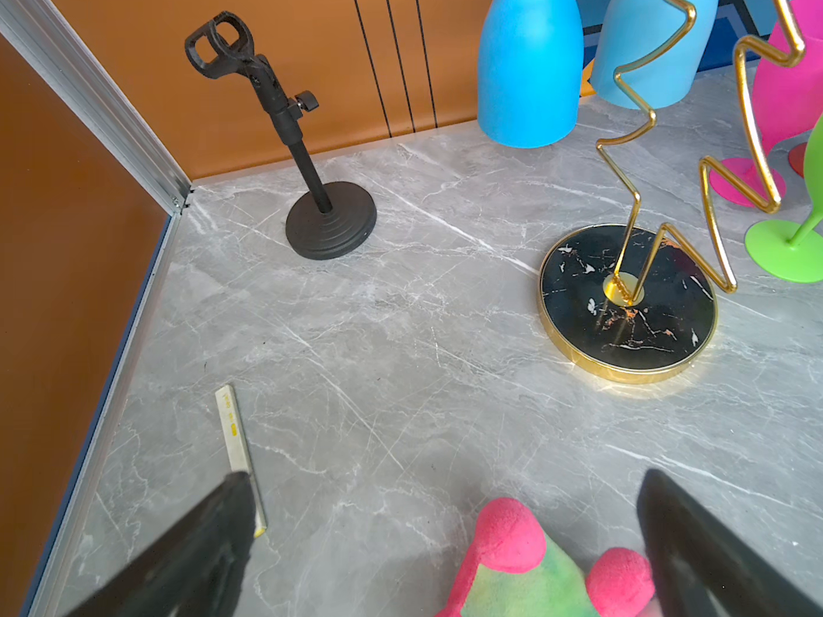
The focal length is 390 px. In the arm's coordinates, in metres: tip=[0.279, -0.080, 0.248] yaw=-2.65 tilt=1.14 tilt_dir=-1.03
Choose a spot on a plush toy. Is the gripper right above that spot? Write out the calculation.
Plush toy: at (521, 583)
Where the gripper would land: (477, 561)
Gap right in the image ~ 0.025 m
Gap up in the image ~ -0.011 m
Image right, in the arm's axes = (cos(yaw), sin(yaw)) = (cos(-2.65), sin(-2.65)) = (-0.882, -0.472)
Image up, in the arm's axes = (-sin(yaw), cos(yaw)) = (0.472, -0.882)
Move = gap right * image right + gap up * image up = 0.025 * (-0.882, -0.472) + (-0.011) * (0.472, -0.882) = (-0.027, -0.002) m
New position = tip + move = (0.279, -0.080) + (-0.027, -0.002) = (0.252, -0.082) m
Distance to move = sqrt((-0.027)**2 + (-0.002)**2) = 0.027 m
Lined up (within 0.02 m)? 0.027 >= 0.02, so no
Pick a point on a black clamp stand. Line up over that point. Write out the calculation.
Black clamp stand: at (331, 221)
Where the gripper would land: (477, 561)
Gap right in the image ~ -0.158 m
Gap up in the image ~ 0.314 m
Image right, in the arm's axes = (cos(yaw), sin(yaw)) = (cos(-2.65), sin(-2.65)) = (-0.882, -0.472)
Image up, in the arm's axes = (-sin(yaw), cos(yaw)) = (0.472, -0.882)
Move = gap right * image right + gap up * image up = -0.158 * (-0.882, -0.472) + 0.314 * (0.472, -0.882) = (0.288, -0.202) m
New position = tip + move = (0.279, -0.080) + (0.288, -0.202) = (0.567, -0.282) m
Distance to move = sqrt(0.288**2 + (-0.202)**2) = 0.352 m
Lined up already (within 0.02 m)? 0.352 >= 0.02, so no
